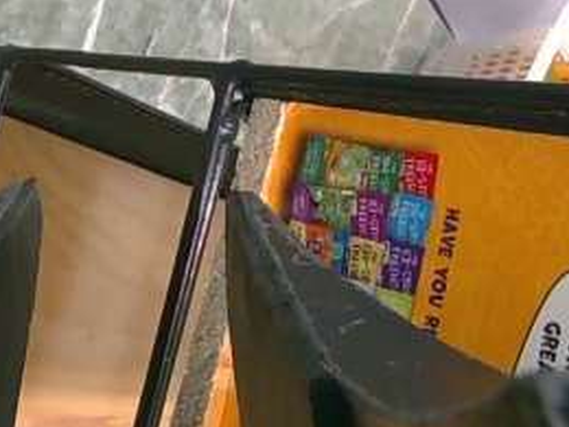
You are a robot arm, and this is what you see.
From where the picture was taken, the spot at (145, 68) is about 17.4 centimetres away.
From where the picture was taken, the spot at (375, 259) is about 15.4 centimetres away.
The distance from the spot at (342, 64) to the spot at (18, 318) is 45.8 centimetres.
